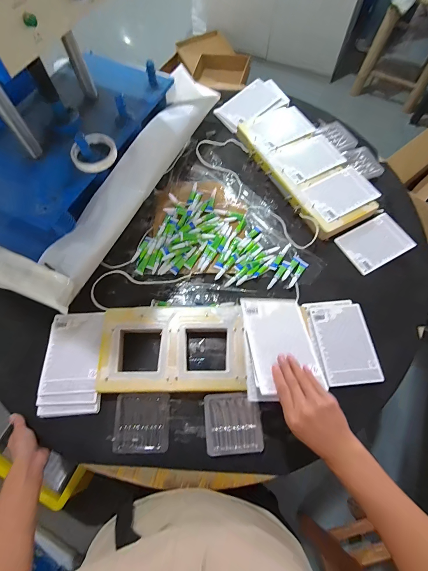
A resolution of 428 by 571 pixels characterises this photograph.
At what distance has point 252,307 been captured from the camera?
0.522 m

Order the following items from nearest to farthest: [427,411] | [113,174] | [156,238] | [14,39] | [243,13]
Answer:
[14,39] → [113,174] → [156,238] → [427,411] → [243,13]

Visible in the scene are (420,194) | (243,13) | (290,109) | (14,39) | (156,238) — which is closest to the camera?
(14,39)

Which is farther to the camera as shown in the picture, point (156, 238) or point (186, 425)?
point (156, 238)

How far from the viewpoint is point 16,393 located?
0.576 metres

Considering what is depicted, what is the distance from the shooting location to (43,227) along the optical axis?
54.9 centimetres

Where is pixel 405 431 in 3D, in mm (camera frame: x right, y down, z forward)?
(830, 633, 1248)

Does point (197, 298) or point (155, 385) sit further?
point (197, 298)

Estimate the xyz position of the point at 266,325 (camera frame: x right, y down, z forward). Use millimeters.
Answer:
(92, 71, 505)

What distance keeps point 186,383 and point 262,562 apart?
0.983ft

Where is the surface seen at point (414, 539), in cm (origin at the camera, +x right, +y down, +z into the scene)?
(22.4, 28.3, 32.1)

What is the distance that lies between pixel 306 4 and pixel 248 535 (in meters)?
2.649

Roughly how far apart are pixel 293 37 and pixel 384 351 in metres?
2.369

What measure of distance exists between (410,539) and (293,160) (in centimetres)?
76.7

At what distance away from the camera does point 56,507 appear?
0.652 metres

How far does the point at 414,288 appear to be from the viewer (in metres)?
0.659

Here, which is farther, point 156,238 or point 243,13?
point 243,13

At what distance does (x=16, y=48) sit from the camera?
33.5 cm

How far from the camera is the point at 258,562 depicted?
0.294m

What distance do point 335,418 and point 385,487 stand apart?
0.090 metres

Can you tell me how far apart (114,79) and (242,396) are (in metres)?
0.770

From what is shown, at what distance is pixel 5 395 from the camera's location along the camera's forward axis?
579 millimetres

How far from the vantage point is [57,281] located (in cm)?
57.4
